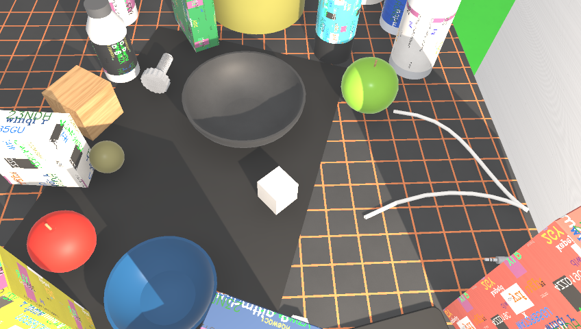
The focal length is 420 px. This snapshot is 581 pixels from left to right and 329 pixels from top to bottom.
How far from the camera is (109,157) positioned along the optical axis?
502 millimetres

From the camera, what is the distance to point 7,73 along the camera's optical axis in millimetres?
618

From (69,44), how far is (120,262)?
402 mm

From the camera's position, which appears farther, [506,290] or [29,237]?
[29,237]

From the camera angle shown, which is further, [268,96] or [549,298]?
[268,96]

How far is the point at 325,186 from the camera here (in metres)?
0.53

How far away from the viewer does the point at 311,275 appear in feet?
1.54

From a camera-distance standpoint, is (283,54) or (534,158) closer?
(283,54)

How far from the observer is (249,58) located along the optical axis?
1.965 feet

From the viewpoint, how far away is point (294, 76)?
578 mm

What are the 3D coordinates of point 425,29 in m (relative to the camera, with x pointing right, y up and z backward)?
(0.181, 0.181, -0.568)

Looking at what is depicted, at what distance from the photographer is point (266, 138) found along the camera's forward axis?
51.0cm

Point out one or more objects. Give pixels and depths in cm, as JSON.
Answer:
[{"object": "bottle", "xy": [111, 42], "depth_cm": 55.6}, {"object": "bowl", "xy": [244, 99], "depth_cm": 60.2}, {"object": "cube", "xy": [277, 190], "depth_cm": 48.7}, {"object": "ball", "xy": [106, 156], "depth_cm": 50.1}]

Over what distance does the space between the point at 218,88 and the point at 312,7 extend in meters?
0.25

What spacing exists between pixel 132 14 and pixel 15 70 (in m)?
0.19

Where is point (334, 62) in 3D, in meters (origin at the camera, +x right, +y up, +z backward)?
(0.068, 0.157, -0.651)

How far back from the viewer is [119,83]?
2.014 feet

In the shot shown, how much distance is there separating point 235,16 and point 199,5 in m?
0.08
